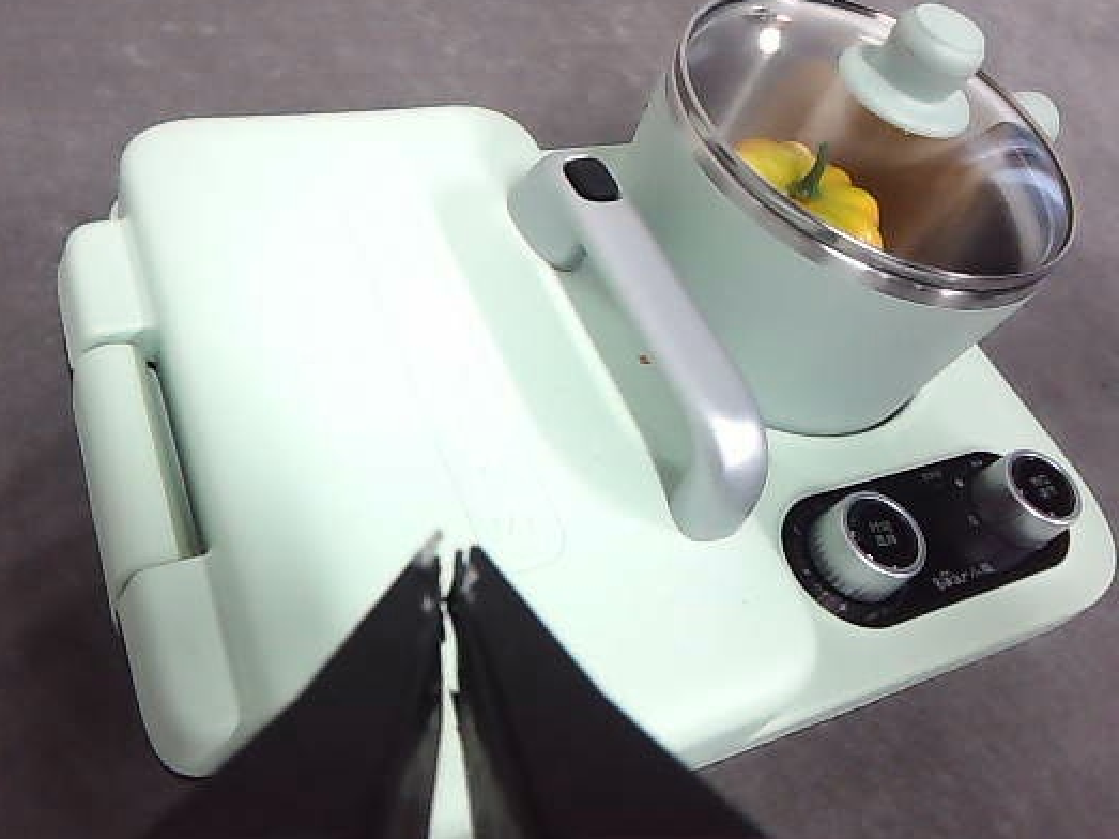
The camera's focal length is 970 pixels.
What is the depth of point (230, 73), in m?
0.508
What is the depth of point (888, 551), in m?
0.330
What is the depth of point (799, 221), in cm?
30.9
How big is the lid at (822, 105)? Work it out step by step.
Real size ~ 15.5 cm
Edges: (683, 40), (1072, 222)
Size in pixels = sqrt((1072 - 683)**2 + (222 - 40)**2) = 429 px
